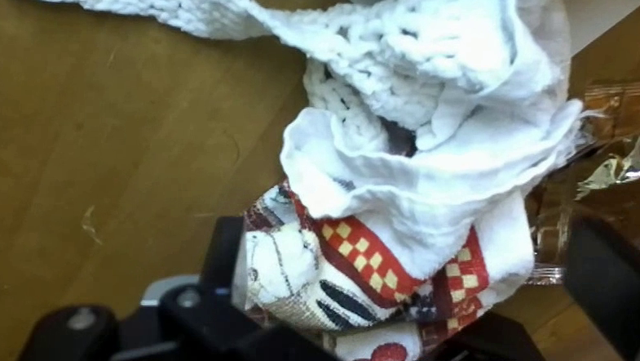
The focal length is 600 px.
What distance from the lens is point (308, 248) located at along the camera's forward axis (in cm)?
28.7

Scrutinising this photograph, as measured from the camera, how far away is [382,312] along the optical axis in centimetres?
28.0

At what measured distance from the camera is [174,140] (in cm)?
30.6

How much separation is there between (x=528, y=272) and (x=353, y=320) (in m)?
0.093

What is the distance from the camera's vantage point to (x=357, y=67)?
23.3cm

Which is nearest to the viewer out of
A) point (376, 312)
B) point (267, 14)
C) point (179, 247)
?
point (267, 14)

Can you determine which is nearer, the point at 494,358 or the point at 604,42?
the point at 604,42

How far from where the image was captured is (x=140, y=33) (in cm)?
26.1

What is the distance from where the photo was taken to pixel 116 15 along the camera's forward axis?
0.831 ft

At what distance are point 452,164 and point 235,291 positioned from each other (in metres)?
0.128

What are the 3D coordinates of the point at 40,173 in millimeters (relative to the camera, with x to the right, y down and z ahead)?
(-149, -4, 313)

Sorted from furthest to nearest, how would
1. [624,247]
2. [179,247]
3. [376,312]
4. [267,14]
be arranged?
[179,247] > [376,312] > [267,14] > [624,247]

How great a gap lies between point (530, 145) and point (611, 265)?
0.104 metres

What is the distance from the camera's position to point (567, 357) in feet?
1.539

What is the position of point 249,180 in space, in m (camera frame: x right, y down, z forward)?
(-0.040, 0.000, 0.331)

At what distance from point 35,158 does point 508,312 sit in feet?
1.094

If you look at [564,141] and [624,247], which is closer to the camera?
[624,247]

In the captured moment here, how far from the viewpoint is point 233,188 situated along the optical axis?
0.335 meters

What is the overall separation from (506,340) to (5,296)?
0.340 m

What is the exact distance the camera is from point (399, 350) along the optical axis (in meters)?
0.337

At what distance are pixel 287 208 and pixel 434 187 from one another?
0.386ft

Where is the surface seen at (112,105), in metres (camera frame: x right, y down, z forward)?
(-0.101, -0.036, 0.286)

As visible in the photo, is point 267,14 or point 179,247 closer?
point 267,14
